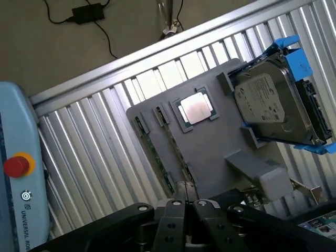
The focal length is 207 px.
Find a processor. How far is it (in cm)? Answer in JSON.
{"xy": [197, 110], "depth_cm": 32.7}
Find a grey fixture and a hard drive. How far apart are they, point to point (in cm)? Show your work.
Grey fixture: pixel (215, 152), depth: about 34.4 cm
Hard drive: pixel (273, 105), depth: about 23.5 cm
Difference in the image plane: about 7.8 cm
Depth difference = 34.4 - 23.5 = 10.9 cm
Total distance = sqrt(difference in the image plane^2 + depth difference^2) = sqrt(7.8^2 + 10.9^2) = 13.4 cm
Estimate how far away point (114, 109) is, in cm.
35.0
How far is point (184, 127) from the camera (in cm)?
33.2
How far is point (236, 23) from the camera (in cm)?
34.6
